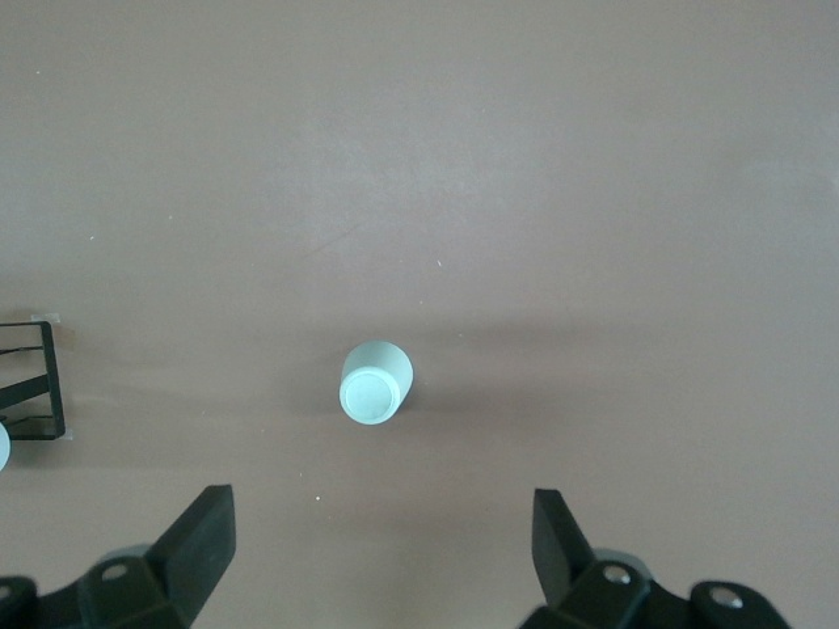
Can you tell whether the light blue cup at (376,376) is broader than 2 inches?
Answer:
yes
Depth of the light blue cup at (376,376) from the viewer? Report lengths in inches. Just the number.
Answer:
18.2
